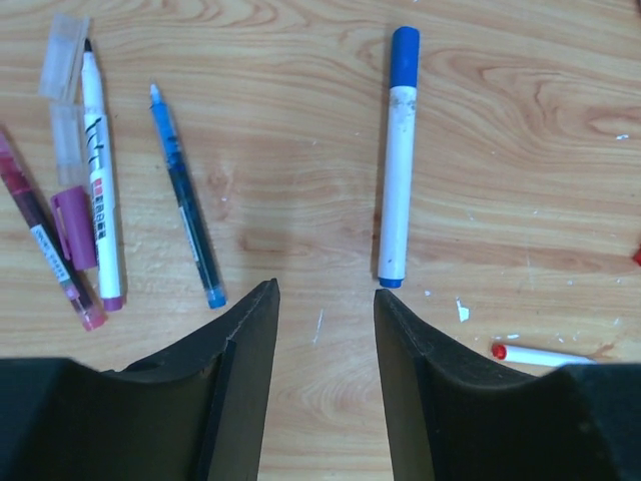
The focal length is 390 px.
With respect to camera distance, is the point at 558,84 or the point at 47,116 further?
the point at 558,84

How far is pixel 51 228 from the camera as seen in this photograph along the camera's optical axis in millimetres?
197

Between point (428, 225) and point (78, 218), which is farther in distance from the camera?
point (428, 225)

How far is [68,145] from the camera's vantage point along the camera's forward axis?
0.192 m

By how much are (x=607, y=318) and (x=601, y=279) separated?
2.9 centimetres

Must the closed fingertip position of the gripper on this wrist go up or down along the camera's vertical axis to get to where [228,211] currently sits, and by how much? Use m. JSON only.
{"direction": "up", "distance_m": 0.036}

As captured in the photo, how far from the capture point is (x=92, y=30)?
194mm

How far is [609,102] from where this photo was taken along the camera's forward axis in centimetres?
25.4

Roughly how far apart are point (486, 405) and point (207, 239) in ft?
0.628

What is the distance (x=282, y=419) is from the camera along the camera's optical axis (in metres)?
0.236

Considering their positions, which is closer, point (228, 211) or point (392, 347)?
point (392, 347)

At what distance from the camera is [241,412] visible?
9.0cm

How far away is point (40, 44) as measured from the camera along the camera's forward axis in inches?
7.50

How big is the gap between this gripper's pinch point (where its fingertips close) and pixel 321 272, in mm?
81

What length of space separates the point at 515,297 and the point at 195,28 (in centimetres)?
24.9

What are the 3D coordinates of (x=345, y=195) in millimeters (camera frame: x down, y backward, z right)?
(-28, -228, 11)

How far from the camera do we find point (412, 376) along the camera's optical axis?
3.05 inches

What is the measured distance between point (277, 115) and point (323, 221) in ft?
0.210

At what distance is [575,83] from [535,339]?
169 millimetres

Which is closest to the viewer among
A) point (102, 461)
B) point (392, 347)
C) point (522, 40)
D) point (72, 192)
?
point (102, 461)

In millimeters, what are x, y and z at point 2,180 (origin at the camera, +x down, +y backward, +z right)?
(-32, -194, -163)

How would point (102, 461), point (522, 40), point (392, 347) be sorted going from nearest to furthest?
point (102, 461) < point (392, 347) < point (522, 40)

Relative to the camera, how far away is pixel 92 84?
19.0 centimetres

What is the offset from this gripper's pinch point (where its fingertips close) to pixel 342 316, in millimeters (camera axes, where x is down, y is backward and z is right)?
(25, -86, 10)

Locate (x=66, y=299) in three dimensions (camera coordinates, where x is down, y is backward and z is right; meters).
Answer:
(0.029, -0.206, -0.138)

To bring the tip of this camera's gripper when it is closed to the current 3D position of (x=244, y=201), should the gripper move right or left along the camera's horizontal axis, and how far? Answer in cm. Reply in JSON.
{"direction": "left", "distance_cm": 4.5}

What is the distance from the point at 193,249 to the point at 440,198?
14.7 centimetres
